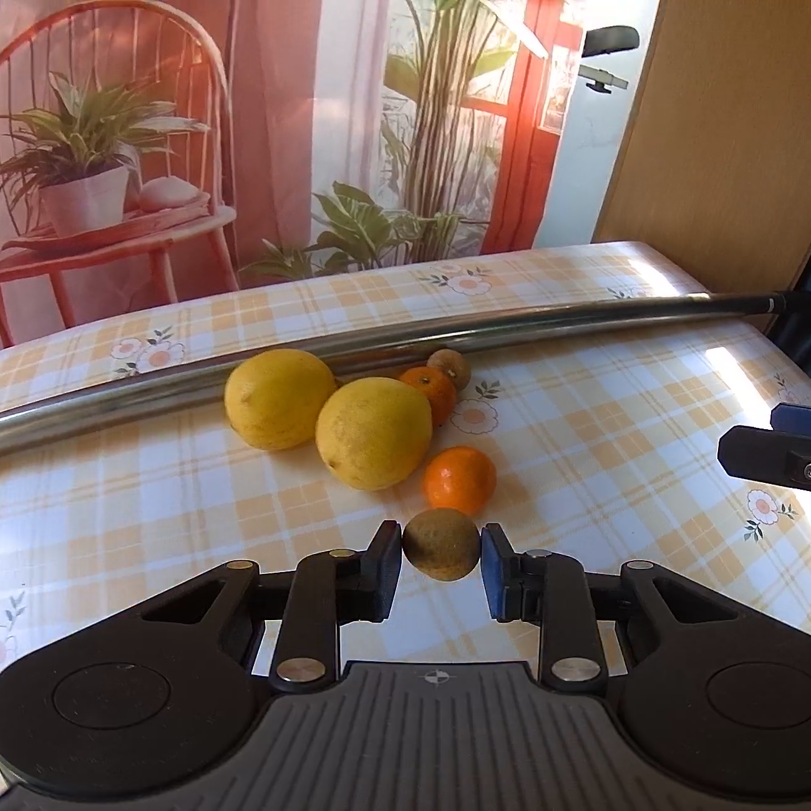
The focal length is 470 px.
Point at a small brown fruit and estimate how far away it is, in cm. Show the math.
Location: (441, 541)
Opposite edges: (441, 508), (441, 580)
Size in pixels = 580 - 508 = 72 px
Actual size: about 2.2 cm
Distance from the camera = focal length * actual size / size in pixels = 470 * 2.2 / 72 = 14.4 cm
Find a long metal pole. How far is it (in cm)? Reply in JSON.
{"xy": [98, 407], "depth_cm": 23.3}
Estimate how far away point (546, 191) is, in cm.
69.8
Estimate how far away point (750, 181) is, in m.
0.457
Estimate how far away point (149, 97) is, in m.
0.392
